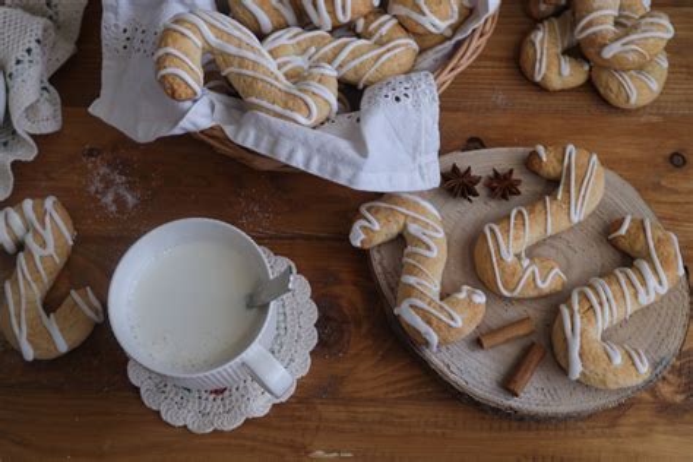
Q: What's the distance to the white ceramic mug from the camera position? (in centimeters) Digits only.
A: 76.2
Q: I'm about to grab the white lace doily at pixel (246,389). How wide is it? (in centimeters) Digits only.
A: 14.3
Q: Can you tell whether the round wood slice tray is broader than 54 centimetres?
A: No.
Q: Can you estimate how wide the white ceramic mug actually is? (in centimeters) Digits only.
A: 11.8
